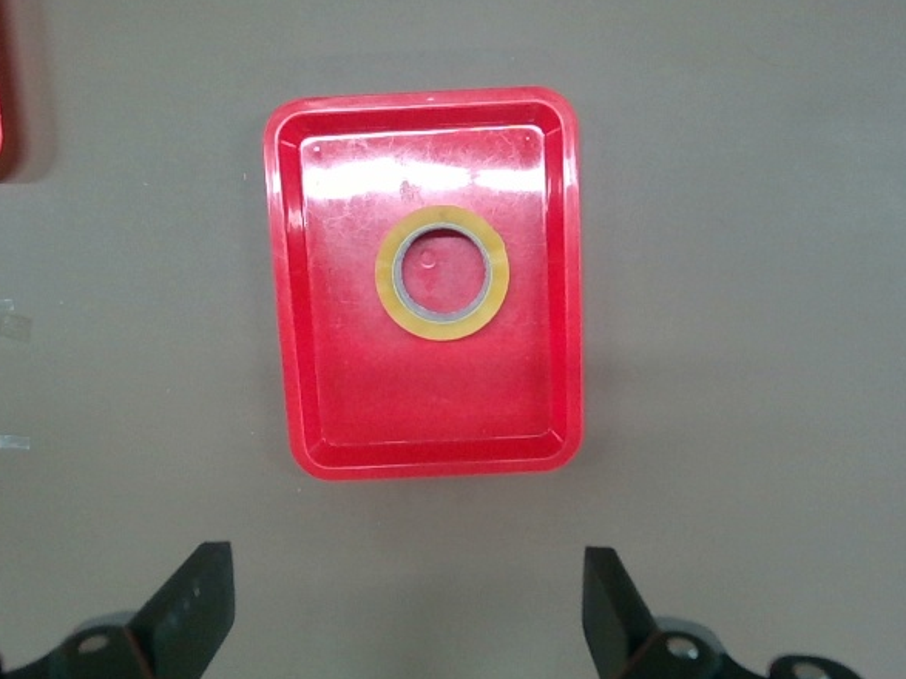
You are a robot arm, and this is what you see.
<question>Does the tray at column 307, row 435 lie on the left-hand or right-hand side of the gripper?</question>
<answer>left</answer>
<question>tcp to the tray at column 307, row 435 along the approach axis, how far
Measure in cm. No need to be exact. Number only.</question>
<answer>38</answer>
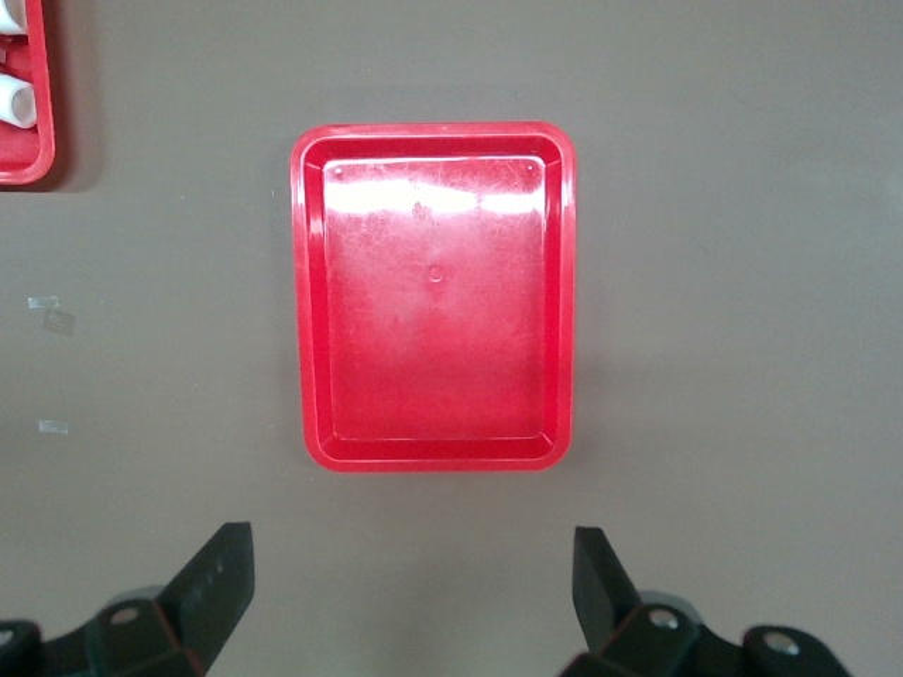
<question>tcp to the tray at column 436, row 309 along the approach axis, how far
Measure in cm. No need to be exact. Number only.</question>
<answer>40</answer>
